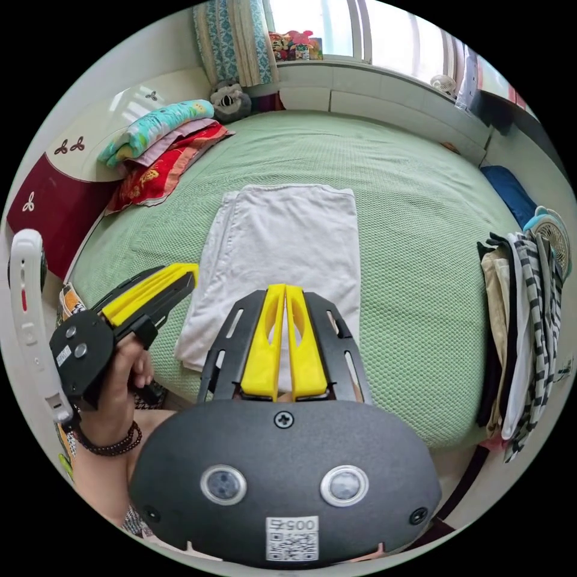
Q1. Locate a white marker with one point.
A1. Not in view

